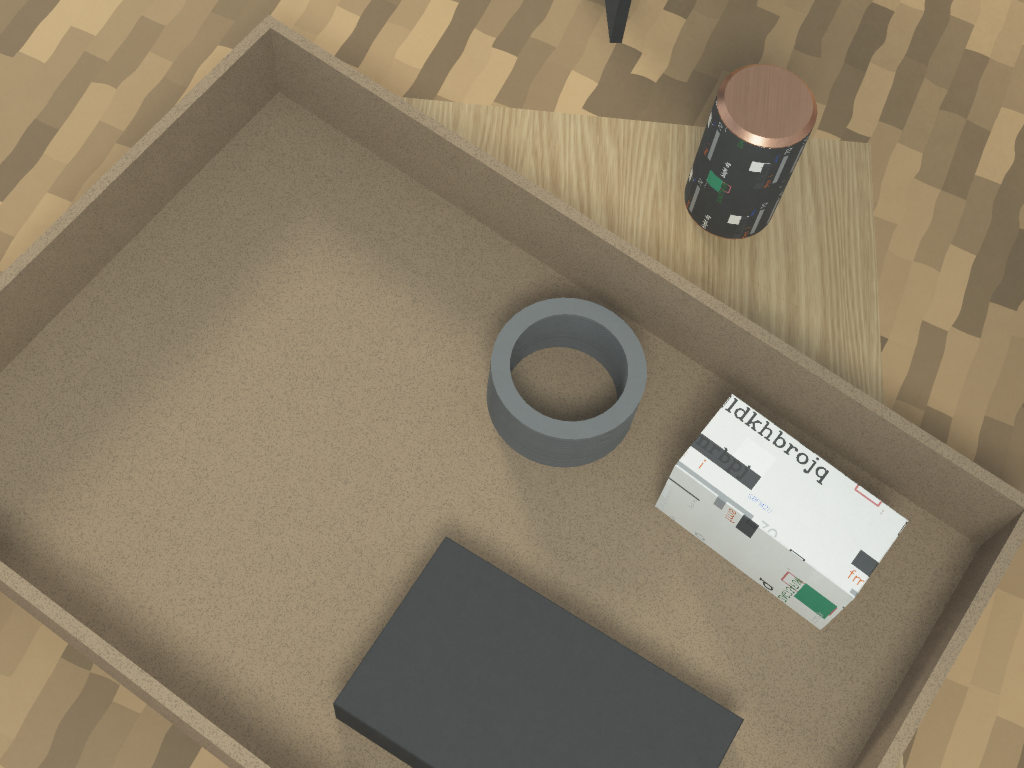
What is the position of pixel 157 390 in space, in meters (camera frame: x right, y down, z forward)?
(-0.232, 0.004, 0.908)

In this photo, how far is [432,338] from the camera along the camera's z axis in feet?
3.082

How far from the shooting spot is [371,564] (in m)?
0.870

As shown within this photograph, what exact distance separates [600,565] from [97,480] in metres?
0.324

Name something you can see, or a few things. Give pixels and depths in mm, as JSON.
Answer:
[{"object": "can", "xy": [749, 150], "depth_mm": 893}]

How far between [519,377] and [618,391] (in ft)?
0.220

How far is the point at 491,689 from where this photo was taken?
799 mm

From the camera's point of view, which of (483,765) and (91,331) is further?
(91,331)

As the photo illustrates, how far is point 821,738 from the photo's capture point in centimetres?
84.5

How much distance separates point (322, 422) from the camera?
908 millimetres

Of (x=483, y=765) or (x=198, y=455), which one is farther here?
(x=198, y=455)

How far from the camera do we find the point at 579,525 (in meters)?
0.891

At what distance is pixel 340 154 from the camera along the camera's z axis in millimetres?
996

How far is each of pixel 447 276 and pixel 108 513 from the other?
0.275 meters

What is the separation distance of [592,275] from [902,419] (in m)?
0.226

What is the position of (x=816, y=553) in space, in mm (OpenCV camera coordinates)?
(179, 100, 817)

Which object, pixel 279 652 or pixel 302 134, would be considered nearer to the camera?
pixel 279 652

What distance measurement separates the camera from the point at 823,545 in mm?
819
